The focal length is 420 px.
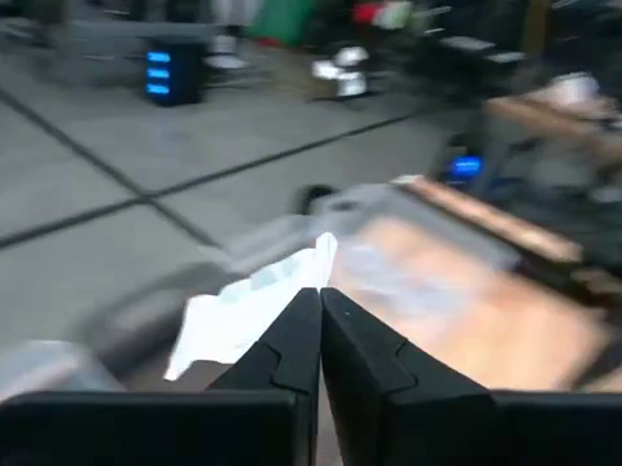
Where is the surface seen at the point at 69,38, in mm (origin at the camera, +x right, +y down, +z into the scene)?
(-1619, -1308, 2692)

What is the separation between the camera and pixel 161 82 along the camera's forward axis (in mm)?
3068

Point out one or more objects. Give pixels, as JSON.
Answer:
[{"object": "pale strip", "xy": [253, 298]}]

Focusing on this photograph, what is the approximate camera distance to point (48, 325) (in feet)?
4.191

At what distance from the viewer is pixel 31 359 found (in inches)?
10.07

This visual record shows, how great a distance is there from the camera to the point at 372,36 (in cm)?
463.7

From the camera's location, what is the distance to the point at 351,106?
14.201 feet

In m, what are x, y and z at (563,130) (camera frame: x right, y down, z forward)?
(0.968, -0.397, 1.677)

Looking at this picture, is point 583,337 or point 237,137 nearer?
point 583,337

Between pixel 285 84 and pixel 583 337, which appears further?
pixel 285 84

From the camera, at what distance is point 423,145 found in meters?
3.768

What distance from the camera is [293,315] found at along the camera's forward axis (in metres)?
0.087

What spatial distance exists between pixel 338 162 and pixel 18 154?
197.7 centimetres

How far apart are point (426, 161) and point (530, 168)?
76.7cm

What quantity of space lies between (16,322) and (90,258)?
0.381 metres

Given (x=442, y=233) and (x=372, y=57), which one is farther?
(x=372, y=57)

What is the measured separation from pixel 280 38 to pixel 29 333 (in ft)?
14.681

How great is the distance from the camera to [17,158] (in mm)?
2060
